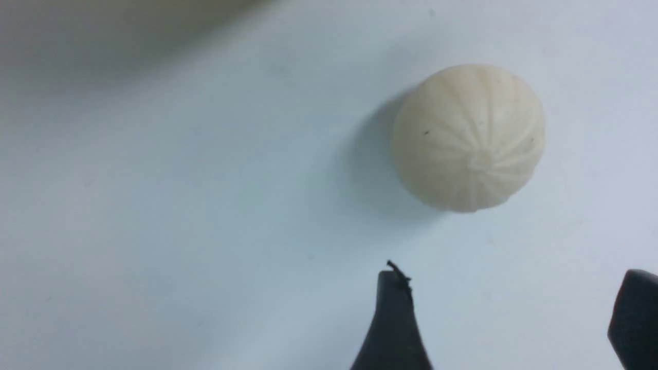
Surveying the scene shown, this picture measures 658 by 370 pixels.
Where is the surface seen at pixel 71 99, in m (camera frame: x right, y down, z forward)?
(-0.097, -0.034, 0.175)

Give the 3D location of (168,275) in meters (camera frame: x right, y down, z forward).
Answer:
(-0.069, 0.036, 0.196)

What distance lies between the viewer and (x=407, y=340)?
0.278 feet

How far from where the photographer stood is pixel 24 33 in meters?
0.168

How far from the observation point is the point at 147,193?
0.186 metres

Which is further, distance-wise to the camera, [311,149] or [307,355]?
[307,355]

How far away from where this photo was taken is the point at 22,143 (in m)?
0.180

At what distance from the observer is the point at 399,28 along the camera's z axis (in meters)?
0.167

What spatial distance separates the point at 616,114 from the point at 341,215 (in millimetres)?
112

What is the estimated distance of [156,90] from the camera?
6.85 inches

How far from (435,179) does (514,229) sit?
4.9 centimetres

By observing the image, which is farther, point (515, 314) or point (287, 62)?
point (515, 314)

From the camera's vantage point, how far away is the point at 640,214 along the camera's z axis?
18.9cm

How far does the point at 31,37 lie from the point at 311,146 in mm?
109

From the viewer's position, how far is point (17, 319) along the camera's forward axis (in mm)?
203

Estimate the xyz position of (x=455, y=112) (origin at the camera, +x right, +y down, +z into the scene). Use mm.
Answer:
(44, -28, 164)

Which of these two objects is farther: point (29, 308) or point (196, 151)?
point (29, 308)

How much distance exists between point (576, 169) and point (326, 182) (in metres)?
0.098

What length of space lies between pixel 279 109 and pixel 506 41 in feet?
0.284

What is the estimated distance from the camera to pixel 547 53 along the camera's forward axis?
171 millimetres

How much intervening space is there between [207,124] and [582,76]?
0.463 ft
